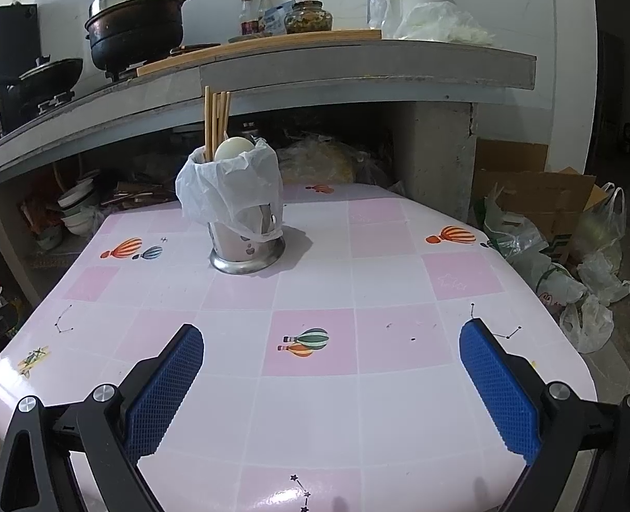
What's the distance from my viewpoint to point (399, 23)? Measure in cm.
50.4 centimetres

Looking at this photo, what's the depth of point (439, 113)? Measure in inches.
20.7 inches

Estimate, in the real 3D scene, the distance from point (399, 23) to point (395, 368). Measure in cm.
62.7 centimetres

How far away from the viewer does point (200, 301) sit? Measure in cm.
40.8 centimetres

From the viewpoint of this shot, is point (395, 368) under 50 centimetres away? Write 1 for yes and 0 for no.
1

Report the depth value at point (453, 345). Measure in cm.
30.8 centimetres

